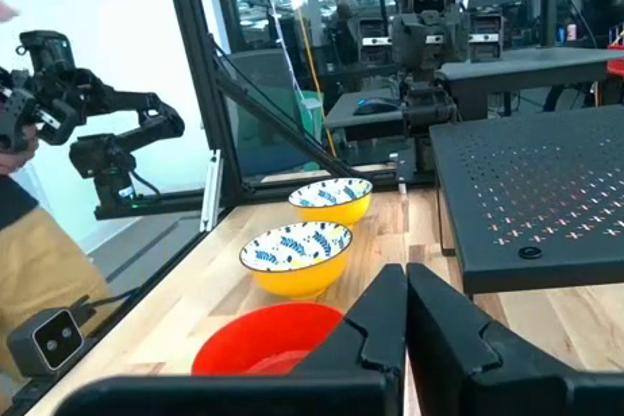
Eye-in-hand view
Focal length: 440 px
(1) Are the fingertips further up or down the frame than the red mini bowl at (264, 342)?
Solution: Up.
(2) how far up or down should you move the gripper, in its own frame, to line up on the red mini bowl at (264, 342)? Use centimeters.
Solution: Down: 18.5 cm.
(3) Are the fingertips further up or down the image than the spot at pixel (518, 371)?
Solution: Up.
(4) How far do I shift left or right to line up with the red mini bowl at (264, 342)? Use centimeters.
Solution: Left: 9.9 cm.
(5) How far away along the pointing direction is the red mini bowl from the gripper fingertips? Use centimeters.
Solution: 21.5 cm.
